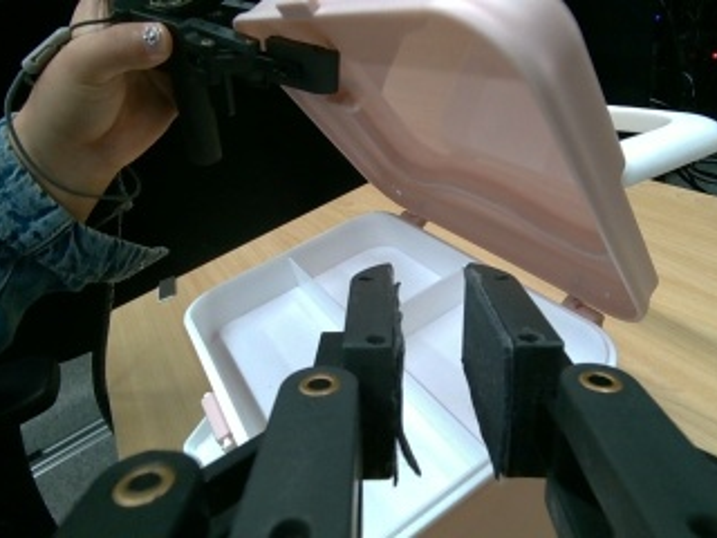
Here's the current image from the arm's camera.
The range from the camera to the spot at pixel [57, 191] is 31.3 centimeters.
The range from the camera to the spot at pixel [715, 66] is 170.3 centimeters.
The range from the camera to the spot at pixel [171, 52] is 26.2 centimeters.
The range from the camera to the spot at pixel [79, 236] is 32.5 centimeters.
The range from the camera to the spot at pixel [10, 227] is 30.4 centimeters.
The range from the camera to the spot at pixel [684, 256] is 41.7 centimeters.
